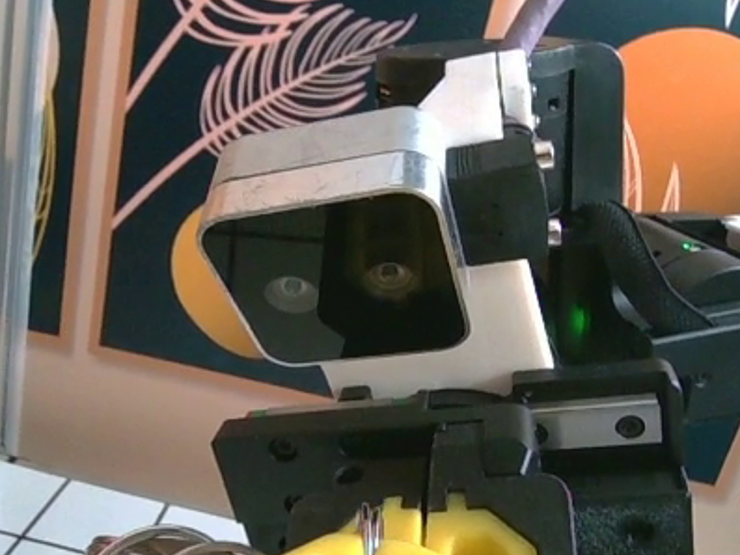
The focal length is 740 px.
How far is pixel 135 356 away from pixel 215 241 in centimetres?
67.0

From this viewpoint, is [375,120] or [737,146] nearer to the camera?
[375,120]

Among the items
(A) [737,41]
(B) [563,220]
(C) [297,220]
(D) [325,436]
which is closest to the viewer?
(C) [297,220]

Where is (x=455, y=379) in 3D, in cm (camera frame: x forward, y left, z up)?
(16.3, -1.9, -2.3)

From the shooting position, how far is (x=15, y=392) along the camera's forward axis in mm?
768

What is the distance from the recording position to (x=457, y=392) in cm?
16.5

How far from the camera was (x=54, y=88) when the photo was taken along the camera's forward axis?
0.686 m

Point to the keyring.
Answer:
(370,529)

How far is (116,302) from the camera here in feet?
2.442

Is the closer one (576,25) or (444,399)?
(444,399)

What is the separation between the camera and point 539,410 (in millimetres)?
159

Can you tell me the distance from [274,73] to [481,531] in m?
0.603

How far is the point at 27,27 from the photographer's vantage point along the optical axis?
65.1 cm

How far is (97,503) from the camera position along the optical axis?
681 millimetres

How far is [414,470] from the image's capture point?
15.2 cm

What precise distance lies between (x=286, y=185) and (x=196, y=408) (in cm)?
68.4

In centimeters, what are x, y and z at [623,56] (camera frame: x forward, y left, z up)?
(65.6, -22.2, 19.3)

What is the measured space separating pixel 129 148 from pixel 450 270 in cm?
62.5
